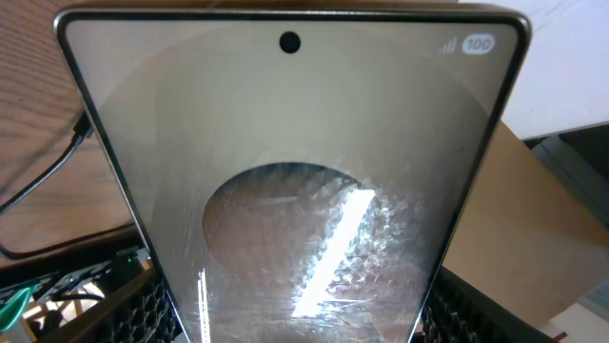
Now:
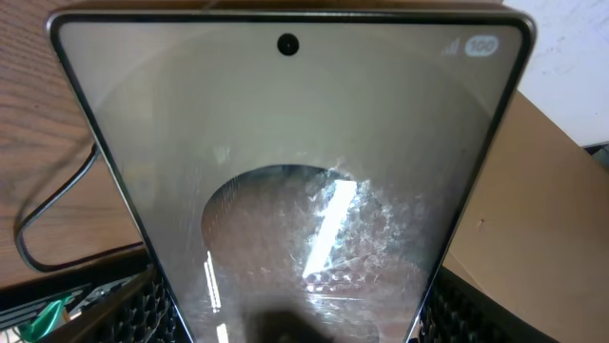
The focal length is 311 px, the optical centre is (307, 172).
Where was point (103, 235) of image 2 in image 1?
[74, 223]
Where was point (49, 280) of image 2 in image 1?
[18, 268]
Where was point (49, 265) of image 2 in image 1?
[18, 253]
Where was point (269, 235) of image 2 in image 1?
moved
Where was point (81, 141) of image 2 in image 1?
[59, 132]
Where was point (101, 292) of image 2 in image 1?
[70, 279]
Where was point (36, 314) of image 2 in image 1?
[4, 302]
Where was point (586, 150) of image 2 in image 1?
[525, 143]
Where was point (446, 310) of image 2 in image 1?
on the gripper
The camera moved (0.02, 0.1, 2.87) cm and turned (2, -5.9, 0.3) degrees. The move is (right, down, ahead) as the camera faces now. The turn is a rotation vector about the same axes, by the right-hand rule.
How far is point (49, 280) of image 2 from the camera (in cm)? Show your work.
Same point in image 1: (18, 268)
Lens distortion: small
Without the rotation = (18, 268) rotated by (-2, 5.9, -0.3) degrees = (70, 273)
Parallax in x = 70 - 49 = 21 px
Pixels from centre = 70 - 307 = -237 px
Depth = (focal length * move right - pixels from centre * move ahead) / parallax = (311 * 0.02 - (-237) * 2.87) / 21 = (6.22 - (-680.19)) / 21 = 686.41 / 21 = 32.7 cm
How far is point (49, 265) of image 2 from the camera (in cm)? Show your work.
Same point in image 1: (18, 253)
Lens distortion: small
Without the rotation = (18, 253) rotated by (-2, 5.9, -0.3) degrees = (71, 259)
Parallax in x = 71 - 49 = 22 px
Pixels from centre = 71 - 307 = -236 px
Depth = (focal length * move right - pixels from centre * move ahead) / parallax = (311 * 0.02 - (-236) * 2.87) / 22 = (6.22 - (-677.32)) / 22 = 683.54 / 22 = 31.1 cm
